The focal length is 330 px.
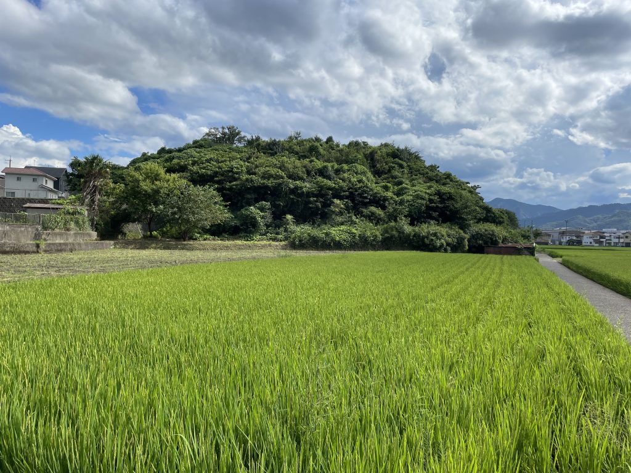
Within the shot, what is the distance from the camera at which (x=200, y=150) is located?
4731 cm

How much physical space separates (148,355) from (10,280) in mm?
7375

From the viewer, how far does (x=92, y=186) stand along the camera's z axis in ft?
82.4

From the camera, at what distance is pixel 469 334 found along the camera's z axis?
3211mm

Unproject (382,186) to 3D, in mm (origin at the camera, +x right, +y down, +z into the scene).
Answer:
(8872, -6582, 43406)

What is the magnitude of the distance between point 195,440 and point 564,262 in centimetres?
2777

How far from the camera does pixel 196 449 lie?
1.12m

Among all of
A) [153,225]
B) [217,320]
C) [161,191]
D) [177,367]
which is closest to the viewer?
[177,367]

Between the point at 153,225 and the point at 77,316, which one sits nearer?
the point at 77,316

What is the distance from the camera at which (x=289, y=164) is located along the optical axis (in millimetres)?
40375

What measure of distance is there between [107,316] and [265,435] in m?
3.32

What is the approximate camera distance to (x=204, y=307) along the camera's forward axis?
4.33 metres

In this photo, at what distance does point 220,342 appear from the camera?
2820 millimetres

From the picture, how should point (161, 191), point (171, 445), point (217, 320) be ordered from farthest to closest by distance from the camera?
point (161, 191) → point (217, 320) → point (171, 445)

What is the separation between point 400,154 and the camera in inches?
2228

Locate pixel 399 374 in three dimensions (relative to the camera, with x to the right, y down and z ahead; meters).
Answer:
(0.54, 0.89, 2.11)

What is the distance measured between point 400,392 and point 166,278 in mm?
7119

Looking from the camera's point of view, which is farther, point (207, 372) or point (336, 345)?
point (336, 345)

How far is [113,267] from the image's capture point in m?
11.0

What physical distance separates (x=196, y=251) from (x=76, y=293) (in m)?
17.8

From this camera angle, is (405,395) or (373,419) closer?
(373,419)

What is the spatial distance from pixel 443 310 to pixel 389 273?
5533mm

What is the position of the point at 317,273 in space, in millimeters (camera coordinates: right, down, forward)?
(65, 1112, 9922)
